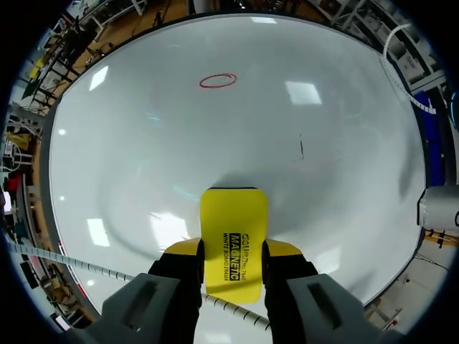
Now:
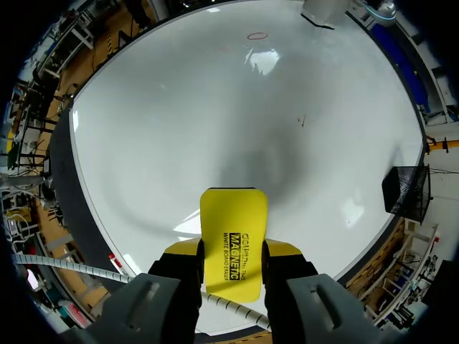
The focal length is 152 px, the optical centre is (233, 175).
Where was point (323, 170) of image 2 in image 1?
hidden
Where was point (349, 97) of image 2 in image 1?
[321, 220]
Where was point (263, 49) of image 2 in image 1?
[208, 111]
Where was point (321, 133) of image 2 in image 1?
hidden
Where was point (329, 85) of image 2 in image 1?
[291, 199]
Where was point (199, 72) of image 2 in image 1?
[122, 132]
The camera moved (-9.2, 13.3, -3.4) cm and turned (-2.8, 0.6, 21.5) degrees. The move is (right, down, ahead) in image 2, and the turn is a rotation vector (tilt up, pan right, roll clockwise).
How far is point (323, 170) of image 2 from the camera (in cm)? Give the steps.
In image 1: hidden, so can't triangulate
Depth ≈ 17.0 cm
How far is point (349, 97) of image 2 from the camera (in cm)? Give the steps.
In image 1: (321, 220)
Lens distortion: too large to triangulate
Depth ≈ 16.8 cm
